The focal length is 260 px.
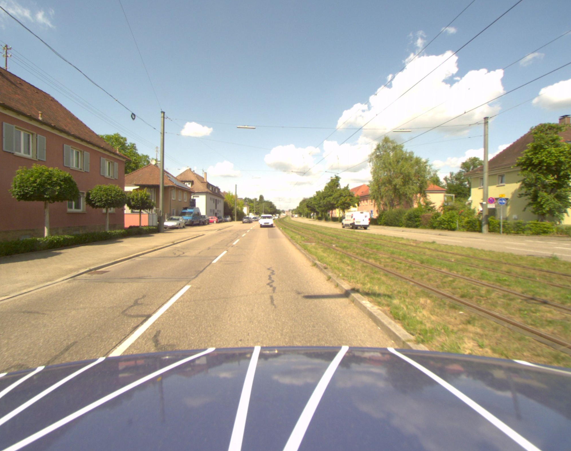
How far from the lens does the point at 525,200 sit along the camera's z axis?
27285 millimetres

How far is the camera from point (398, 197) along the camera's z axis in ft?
172

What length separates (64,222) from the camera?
49.3 feet

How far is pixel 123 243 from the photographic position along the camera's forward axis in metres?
14.4

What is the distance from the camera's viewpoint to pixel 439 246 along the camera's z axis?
43.2 feet

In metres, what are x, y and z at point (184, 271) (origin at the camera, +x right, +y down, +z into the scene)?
(-3.26, 1.45, 7.99)

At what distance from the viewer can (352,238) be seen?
1729cm

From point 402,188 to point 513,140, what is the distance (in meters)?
14.6

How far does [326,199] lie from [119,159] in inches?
2392

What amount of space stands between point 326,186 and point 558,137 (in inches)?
2097

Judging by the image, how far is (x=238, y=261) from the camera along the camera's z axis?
9.65 m

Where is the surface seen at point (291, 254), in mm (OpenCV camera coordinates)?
(170, 1149, 10419)

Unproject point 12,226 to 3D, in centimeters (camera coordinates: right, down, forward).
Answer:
(-1375, 5, 1158)

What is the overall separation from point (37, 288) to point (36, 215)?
35.5ft

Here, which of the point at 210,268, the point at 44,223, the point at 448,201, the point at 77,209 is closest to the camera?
the point at 210,268

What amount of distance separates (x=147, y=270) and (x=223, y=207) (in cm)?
6661

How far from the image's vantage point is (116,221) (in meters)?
20.9

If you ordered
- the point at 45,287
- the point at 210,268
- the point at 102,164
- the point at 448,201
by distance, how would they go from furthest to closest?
1. the point at 448,201
2. the point at 102,164
3. the point at 210,268
4. the point at 45,287

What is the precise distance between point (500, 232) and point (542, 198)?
3.72m

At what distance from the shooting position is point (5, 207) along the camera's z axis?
11199mm

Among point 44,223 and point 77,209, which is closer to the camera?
point 44,223

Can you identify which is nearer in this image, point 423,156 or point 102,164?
point 102,164

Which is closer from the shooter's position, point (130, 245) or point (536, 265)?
point (536, 265)
